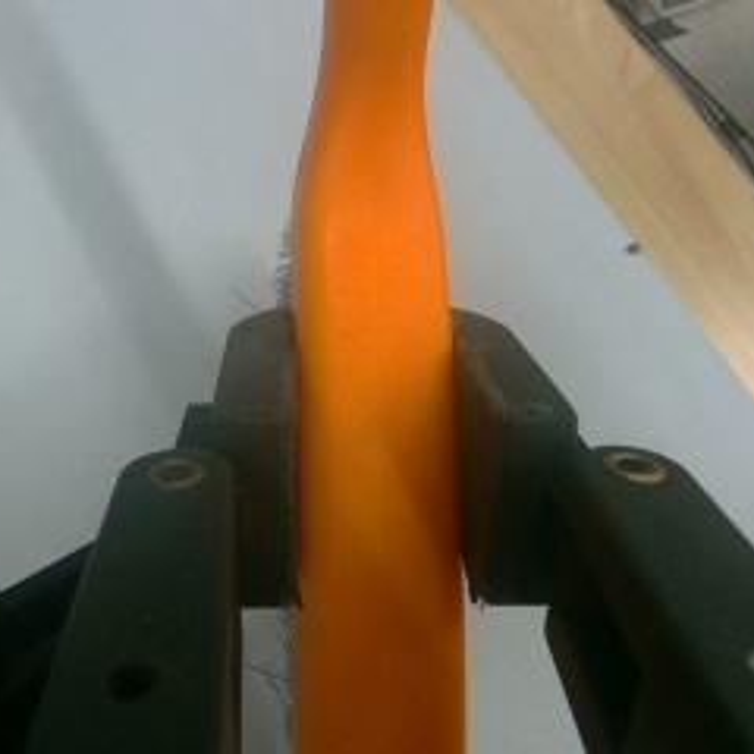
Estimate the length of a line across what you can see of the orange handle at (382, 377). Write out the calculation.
Real size ≈ 1.9 cm
Edge pixels: (300, 377), (450, 377)
Apparent size = 450 - 300 = 150 px
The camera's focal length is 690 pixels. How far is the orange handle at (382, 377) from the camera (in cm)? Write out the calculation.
Depth = focal length * real size / apparent size = 690 * 1.9 / 150 = 8.7 cm
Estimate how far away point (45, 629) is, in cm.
6.7
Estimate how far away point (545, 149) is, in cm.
24.4
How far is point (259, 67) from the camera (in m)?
0.224
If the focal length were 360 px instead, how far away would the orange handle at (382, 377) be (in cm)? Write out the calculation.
Depth = focal length * real size / apparent size = 360 * 1.9 / 150 = 4.6 cm
